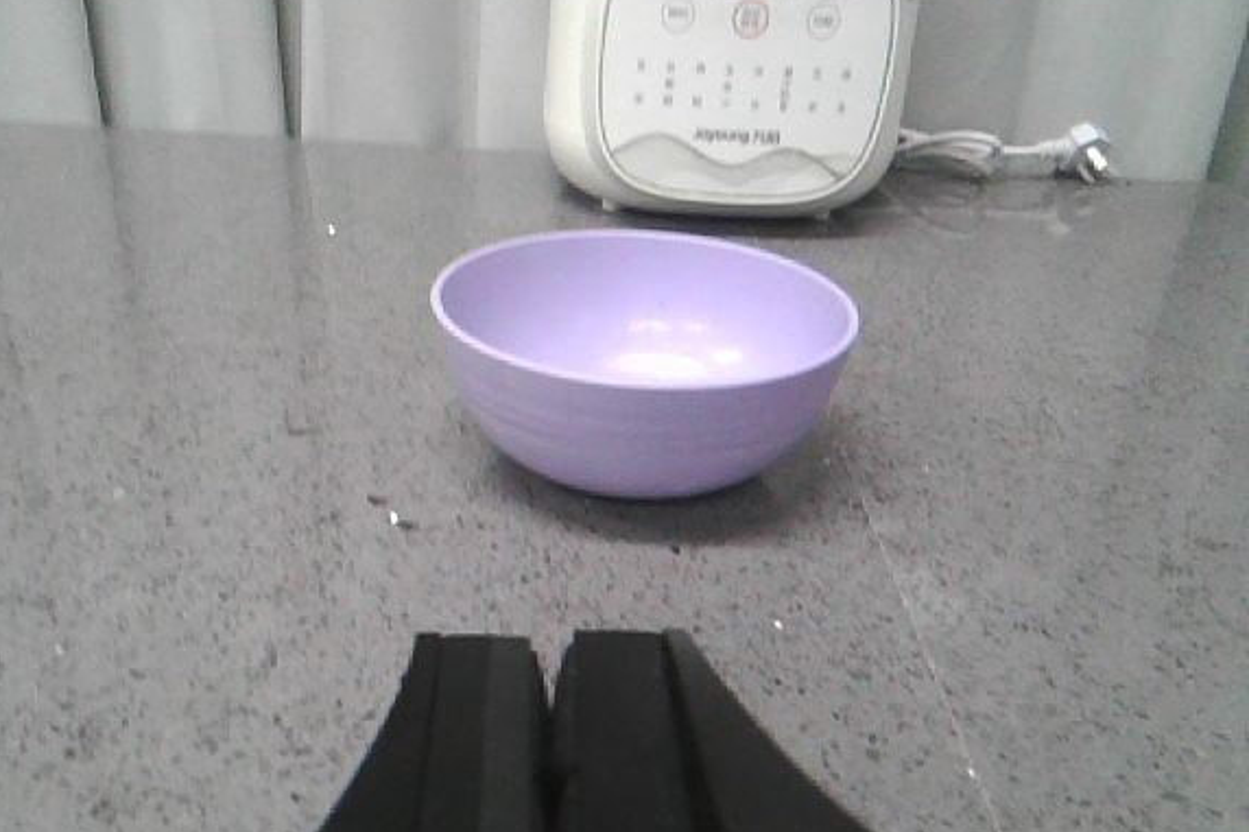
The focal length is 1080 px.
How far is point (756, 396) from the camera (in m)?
0.29
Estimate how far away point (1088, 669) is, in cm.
28.0
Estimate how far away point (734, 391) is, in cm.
28.9
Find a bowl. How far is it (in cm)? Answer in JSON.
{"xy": [634, 361], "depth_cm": 39.7}
